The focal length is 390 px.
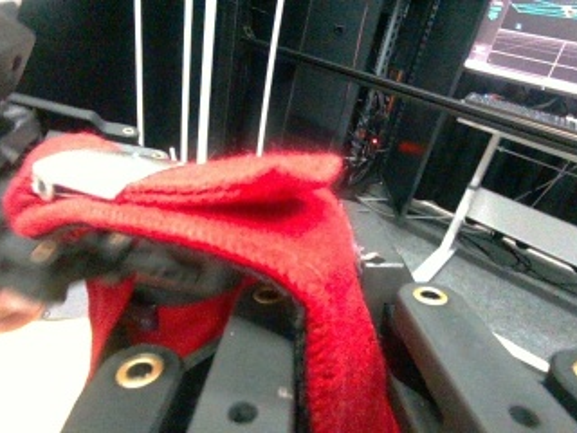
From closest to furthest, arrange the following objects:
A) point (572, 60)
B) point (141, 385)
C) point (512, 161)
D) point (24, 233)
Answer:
point (141, 385) → point (24, 233) → point (572, 60) → point (512, 161)

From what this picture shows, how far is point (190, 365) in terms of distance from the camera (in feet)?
0.20

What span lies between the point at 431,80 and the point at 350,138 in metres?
0.48

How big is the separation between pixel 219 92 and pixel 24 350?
1.31 meters

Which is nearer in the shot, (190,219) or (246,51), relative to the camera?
(190,219)

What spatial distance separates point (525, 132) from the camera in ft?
3.38

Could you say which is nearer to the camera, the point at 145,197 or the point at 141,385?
the point at 141,385

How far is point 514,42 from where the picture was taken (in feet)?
4.64

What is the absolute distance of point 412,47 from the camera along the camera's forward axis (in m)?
2.02

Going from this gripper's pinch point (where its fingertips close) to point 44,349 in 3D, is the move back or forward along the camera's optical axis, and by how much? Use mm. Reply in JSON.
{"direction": "forward", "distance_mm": 311}

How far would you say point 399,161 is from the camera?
6.669 feet

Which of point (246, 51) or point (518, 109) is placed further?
point (246, 51)

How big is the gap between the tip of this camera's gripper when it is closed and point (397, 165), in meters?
2.04

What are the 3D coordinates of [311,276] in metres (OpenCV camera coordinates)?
(0.004, 0.010, 0.065)

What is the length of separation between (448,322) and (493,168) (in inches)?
84.39

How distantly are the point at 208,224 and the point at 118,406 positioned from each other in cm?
3.1

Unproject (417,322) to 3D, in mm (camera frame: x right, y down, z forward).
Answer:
(21, 17, 65)

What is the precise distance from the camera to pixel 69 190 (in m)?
0.10

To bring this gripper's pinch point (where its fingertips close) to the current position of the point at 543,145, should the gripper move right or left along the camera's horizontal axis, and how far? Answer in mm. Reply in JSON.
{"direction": "right", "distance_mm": 656}

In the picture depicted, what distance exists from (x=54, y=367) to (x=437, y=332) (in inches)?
18.06

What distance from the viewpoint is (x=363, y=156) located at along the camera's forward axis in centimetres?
215.4

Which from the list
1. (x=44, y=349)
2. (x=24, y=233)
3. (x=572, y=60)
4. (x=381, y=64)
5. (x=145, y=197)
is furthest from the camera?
(x=381, y=64)

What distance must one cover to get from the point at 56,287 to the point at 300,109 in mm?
1709

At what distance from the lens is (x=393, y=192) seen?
2.04 m

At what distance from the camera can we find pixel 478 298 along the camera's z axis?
1682mm

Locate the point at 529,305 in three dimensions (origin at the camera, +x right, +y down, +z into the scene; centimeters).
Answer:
(105.6, 39.2, 171.0)

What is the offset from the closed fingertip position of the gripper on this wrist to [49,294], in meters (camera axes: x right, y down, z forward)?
(-0.079, 0.017, 0.003)
